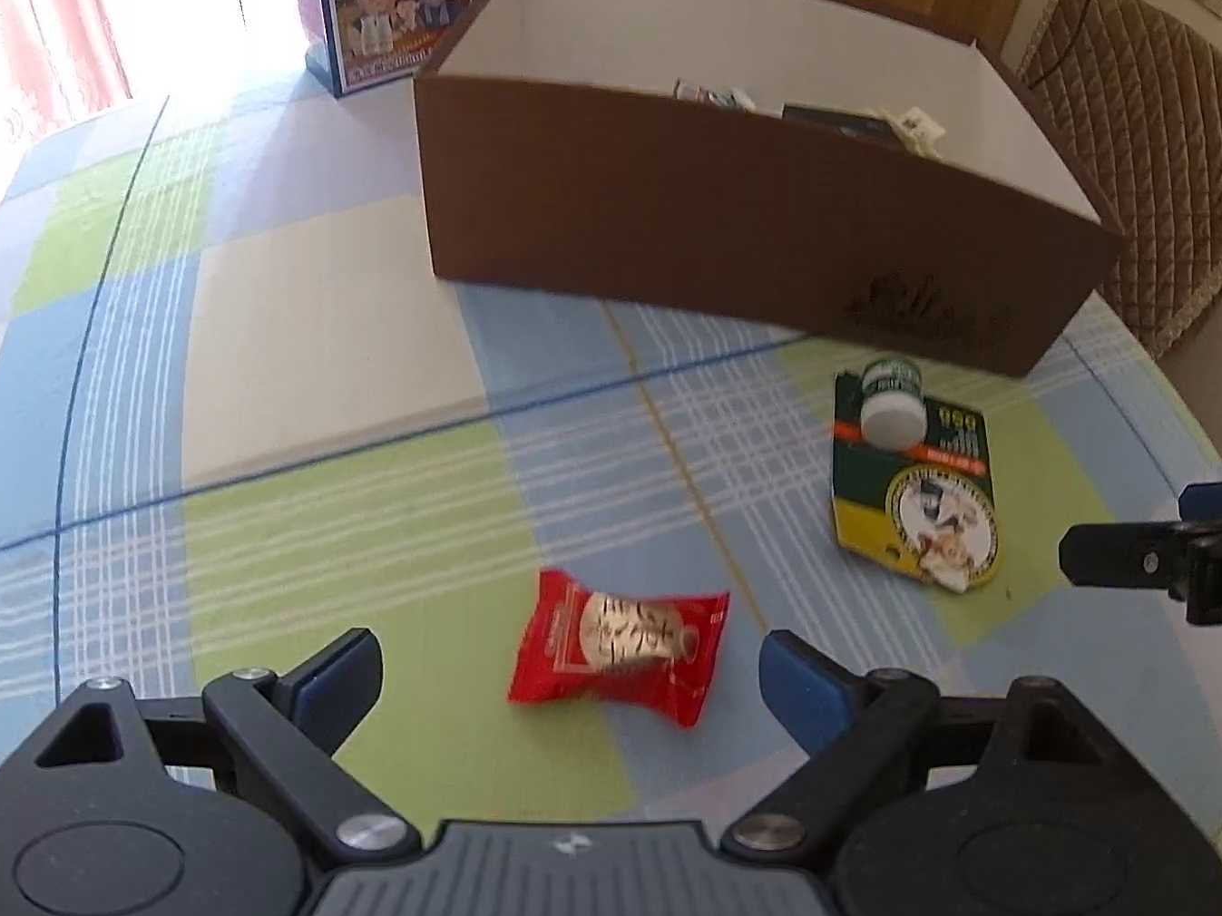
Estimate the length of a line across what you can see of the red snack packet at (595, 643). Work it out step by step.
True size ≈ 6.7 cm
Opposite edges: (524, 633), (714, 661)
Size in the image = √((714 - 524)² + (661 - 633)²) = 192 px
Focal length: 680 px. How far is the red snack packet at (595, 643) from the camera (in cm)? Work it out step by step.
Depth = focal length · true size / size in the image = 680 · 6.7 / 192 = 23.7 cm
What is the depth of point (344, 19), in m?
0.393
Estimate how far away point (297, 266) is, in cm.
34.5
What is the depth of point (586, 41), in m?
0.428
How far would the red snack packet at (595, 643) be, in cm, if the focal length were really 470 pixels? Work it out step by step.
Depth = focal length · true size / size in the image = 470 · 6.7 / 192 = 16.4 cm
